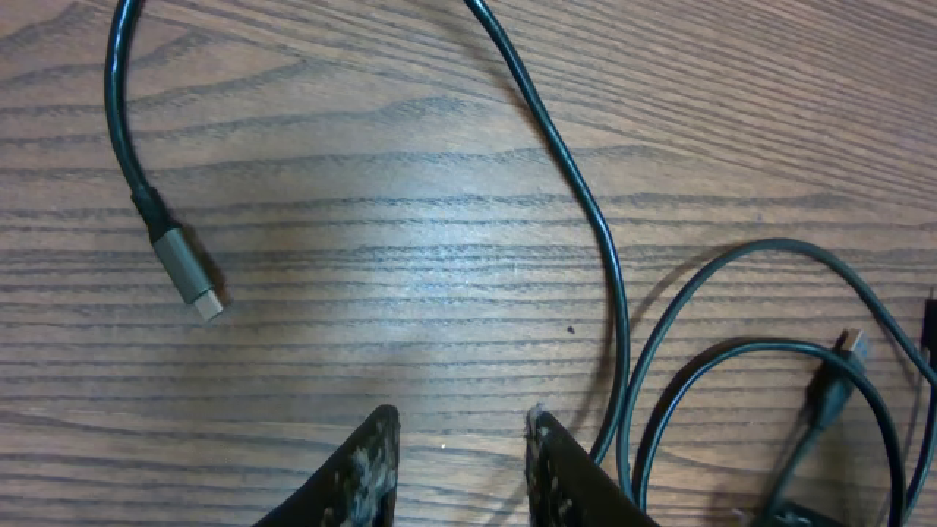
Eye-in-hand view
The lateral shift required before the jaws line up with the small plug seen at [830, 387] is 6.4 inches to the right.
Along the tool axis, the small plug seen at [830, 387] sits beyond the tool tip by 3.7 inches.
